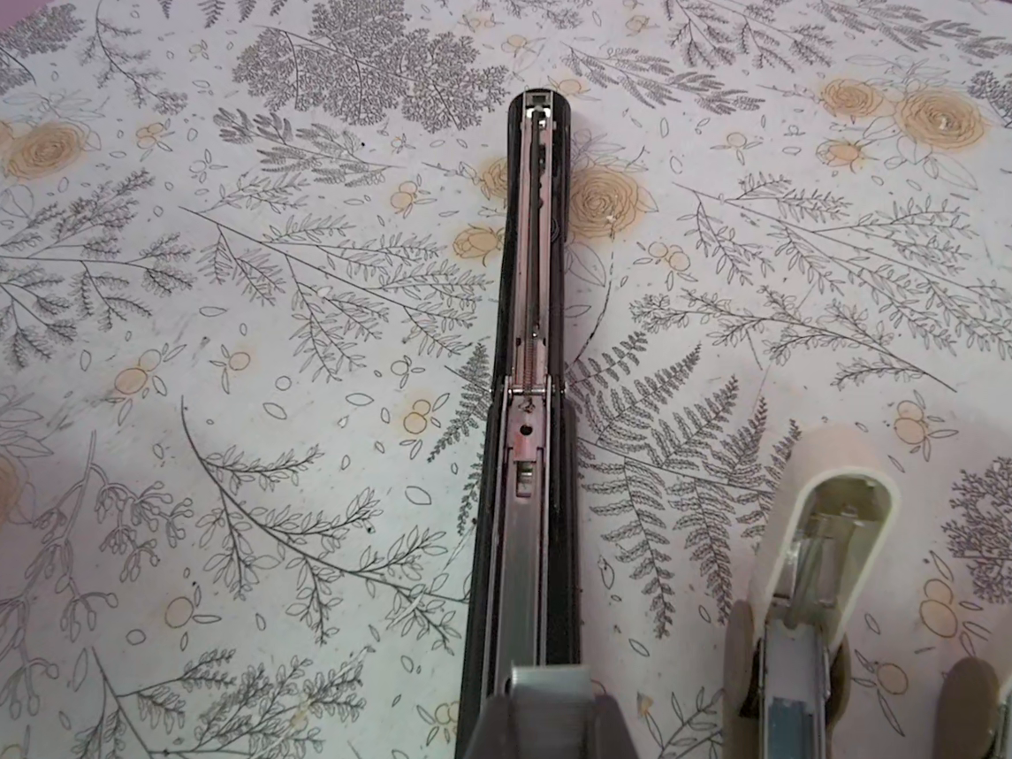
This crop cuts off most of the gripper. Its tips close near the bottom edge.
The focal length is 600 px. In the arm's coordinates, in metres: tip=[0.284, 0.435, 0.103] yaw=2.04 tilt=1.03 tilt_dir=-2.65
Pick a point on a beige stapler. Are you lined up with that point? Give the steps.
Beige stapler: pixel (838, 499)
Spot straight below the gripper: (547, 734)
Error right in the image: about 0.066 m
Error up in the image: about 0.045 m
Image right, in the arm's axes = (cos(yaw), sin(yaw)) = (cos(2.04), sin(2.04)) = (-0.452, 0.892)
Image up, in the arm's axes = (-sin(yaw), cos(yaw)) = (-0.892, -0.452)
Move = error right * image right + error up * image up = 0.066 * (-0.452, 0.892) + 0.045 * (-0.892, -0.452) = (-0.070, 0.039) m
Goal = tip + move = (0.284, 0.435) + (-0.070, 0.039) = (0.214, 0.474) m
Length of the move = sqrt((-0.070)^2 + 0.039^2) = 0.080 m
Lined up (within 0.02 m)? 0.080 >= 0.02, so no
